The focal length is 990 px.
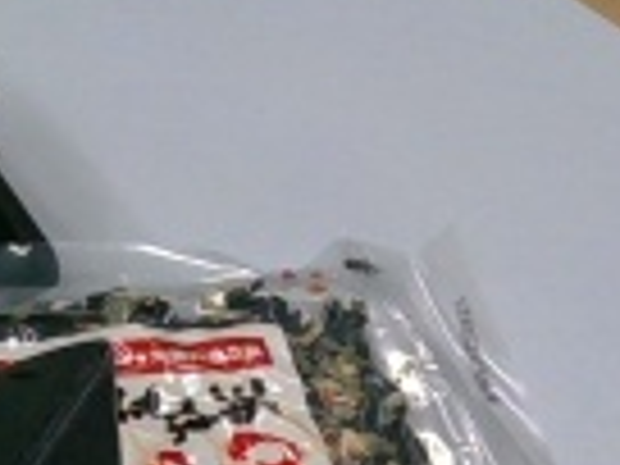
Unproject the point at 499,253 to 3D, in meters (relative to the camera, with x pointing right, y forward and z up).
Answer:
(0.071, 0.371, -0.008)

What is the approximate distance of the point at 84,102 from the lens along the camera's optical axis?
0.41 meters

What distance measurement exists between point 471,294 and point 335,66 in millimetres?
153

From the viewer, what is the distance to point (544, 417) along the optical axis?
0.31 m

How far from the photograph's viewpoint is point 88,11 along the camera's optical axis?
47.0 centimetres

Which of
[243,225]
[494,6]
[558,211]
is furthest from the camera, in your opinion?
[494,6]

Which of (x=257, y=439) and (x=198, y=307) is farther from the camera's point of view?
(x=198, y=307)

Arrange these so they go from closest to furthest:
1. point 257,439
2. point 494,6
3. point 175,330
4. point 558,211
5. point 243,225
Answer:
point 257,439 → point 175,330 → point 243,225 → point 558,211 → point 494,6

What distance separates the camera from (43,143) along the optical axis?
1.269 ft

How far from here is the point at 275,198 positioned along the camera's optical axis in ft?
1.25

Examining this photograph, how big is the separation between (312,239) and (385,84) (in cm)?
11.9

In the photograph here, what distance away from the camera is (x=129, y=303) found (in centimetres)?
30.4

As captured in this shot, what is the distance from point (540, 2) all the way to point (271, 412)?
344 millimetres

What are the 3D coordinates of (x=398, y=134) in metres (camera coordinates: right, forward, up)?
(0.038, 0.425, 0.041)

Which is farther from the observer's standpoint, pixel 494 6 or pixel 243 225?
pixel 494 6

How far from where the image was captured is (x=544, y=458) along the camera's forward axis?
294 mm

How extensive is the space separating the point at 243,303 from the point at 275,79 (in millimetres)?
158

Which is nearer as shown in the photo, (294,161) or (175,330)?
(175,330)

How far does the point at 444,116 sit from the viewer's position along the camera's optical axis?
0.44 metres

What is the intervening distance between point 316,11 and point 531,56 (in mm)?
107

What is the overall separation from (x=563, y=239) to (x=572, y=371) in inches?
2.82

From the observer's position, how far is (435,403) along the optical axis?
29.2cm

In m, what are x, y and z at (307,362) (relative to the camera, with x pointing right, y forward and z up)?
(0.000, 0.299, -0.040)
